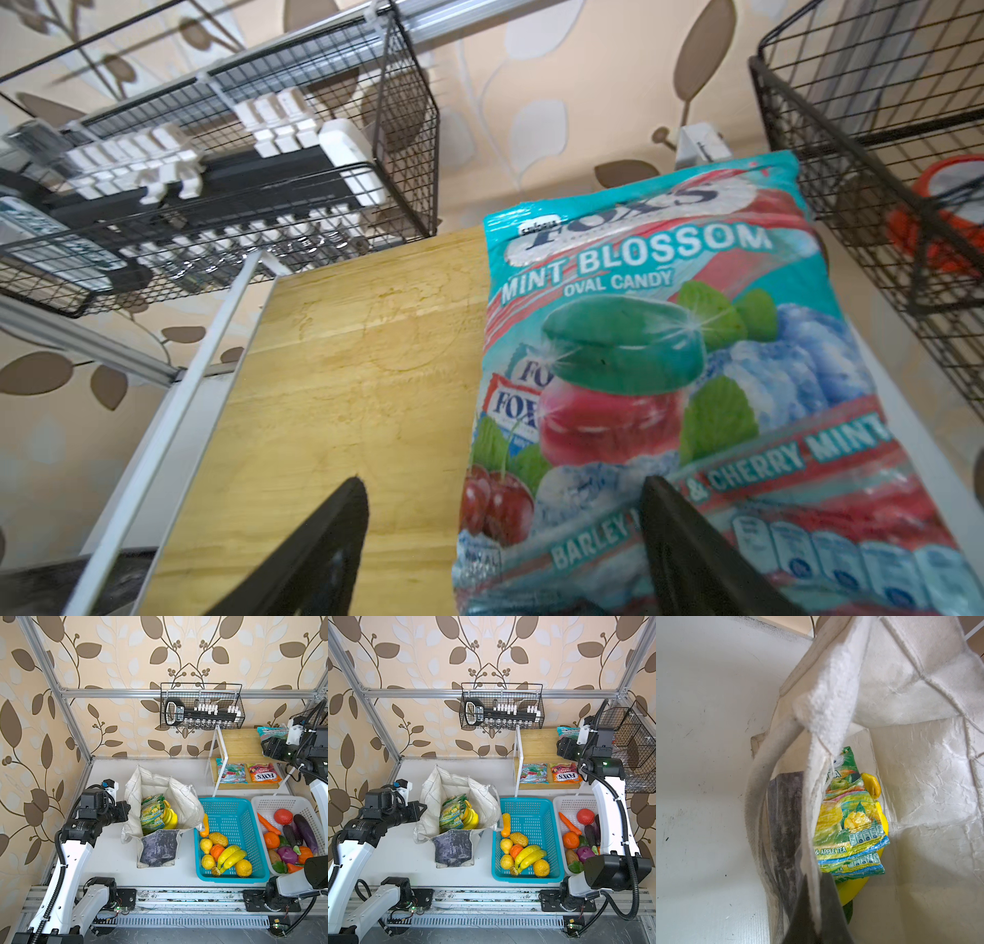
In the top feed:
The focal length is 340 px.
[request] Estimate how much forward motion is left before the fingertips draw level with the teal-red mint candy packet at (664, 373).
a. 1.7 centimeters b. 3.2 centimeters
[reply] a. 1.7 centimeters
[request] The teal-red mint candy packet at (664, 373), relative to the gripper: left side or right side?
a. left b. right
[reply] b. right
